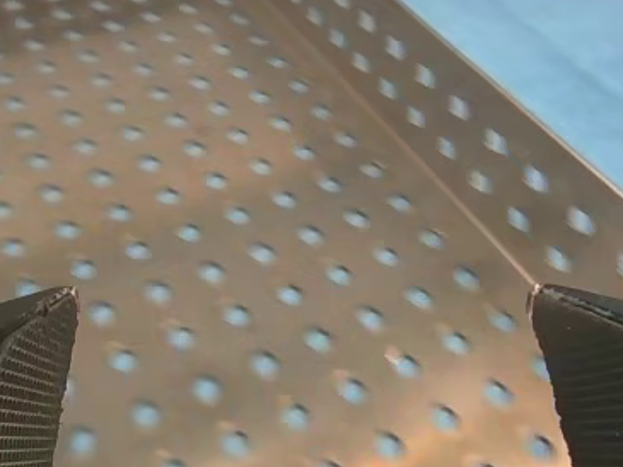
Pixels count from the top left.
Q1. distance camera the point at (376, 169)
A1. roughly 22.5 cm

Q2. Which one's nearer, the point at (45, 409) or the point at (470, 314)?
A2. the point at (45, 409)

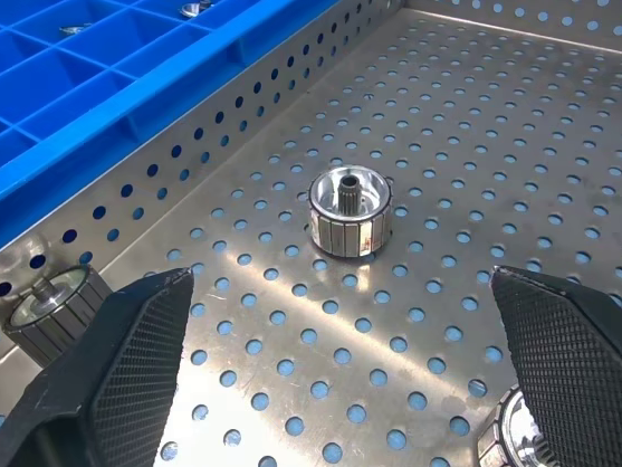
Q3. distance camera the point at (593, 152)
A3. roughly 26.3 cm

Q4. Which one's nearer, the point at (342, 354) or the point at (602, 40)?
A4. the point at (342, 354)

